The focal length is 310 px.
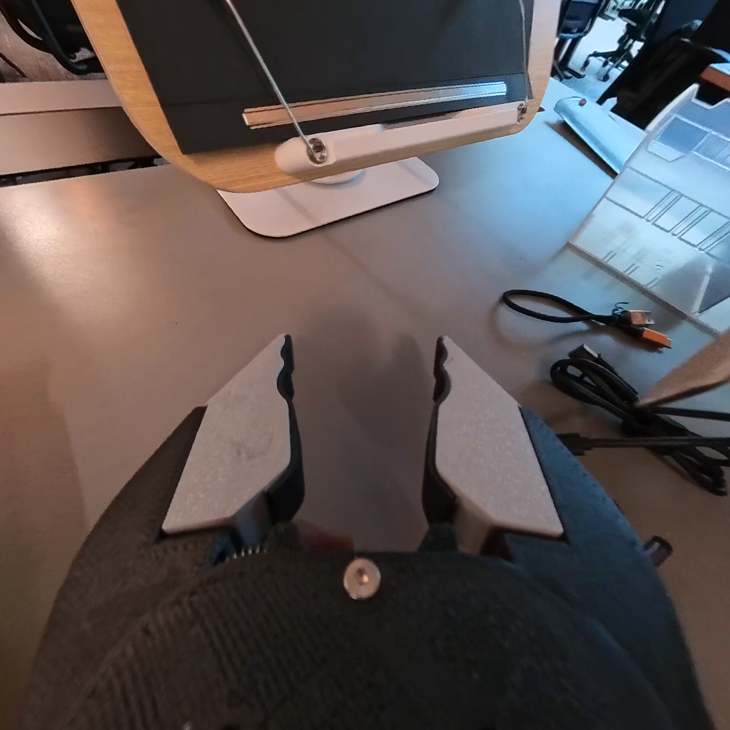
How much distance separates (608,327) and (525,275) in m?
0.083

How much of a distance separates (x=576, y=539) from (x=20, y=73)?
289.4 cm

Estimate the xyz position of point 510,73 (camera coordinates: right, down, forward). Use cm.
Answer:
(11.5, -23.1, 24.3)

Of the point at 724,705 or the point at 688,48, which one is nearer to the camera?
the point at 724,705

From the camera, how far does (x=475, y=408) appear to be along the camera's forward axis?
0.090 m

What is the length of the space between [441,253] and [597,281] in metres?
0.159

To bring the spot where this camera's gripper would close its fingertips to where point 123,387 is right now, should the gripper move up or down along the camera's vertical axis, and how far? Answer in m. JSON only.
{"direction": "down", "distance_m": 0.028}

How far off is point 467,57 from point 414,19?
52mm

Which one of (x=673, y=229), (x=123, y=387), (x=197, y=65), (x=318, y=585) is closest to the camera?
(x=318, y=585)

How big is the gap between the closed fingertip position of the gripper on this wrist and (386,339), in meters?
0.075

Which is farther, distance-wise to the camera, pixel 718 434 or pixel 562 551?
pixel 718 434

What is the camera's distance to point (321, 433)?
184 millimetres

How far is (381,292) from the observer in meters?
0.249

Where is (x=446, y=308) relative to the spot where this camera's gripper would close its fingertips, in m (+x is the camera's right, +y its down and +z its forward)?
(0.068, -0.031, 0.099)

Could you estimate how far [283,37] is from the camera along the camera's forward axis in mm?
151

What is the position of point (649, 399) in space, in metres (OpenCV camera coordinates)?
(0.131, 0.016, 0.142)

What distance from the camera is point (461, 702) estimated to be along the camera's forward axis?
3.8 cm

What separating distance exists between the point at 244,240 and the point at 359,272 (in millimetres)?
99

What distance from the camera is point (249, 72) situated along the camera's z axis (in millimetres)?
149

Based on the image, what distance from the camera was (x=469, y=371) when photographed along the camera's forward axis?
4.12 inches

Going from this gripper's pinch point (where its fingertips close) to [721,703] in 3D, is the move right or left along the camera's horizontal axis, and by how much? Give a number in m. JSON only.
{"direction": "right", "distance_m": 0.171}

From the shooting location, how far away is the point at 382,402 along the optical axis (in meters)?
0.200

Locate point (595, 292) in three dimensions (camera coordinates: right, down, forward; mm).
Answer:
(219, -68, 291)

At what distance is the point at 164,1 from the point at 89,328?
0.558ft

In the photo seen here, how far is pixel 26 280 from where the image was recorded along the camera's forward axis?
0.204m

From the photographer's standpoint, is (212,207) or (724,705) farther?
(212,207)

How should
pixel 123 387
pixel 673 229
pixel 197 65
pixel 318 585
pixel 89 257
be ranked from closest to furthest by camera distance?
pixel 318 585 < pixel 197 65 < pixel 123 387 < pixel 89 257 < pixel 673 229
